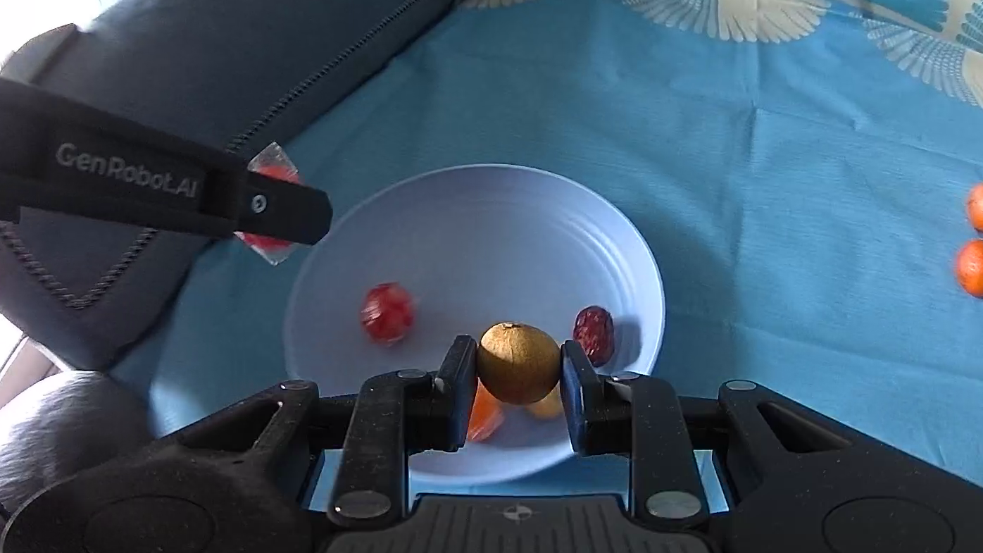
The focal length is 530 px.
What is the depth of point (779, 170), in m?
0.344
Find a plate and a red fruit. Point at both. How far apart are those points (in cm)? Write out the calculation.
Plate: at (487, 244), depth ≈ 30.6 cm
Red fruit: at (600, 330), depth ≈ 25.1 cm
Gap in the image plane ≈ 7.0 cm
Depth gap = 30.6 - 25.1 = 5.5 cm
Total distance = √(gap in the image plane² + depth gap²) = √(7.0² + 5.5²) = 8.9 cm
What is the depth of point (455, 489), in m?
0.218
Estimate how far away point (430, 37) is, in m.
0.513
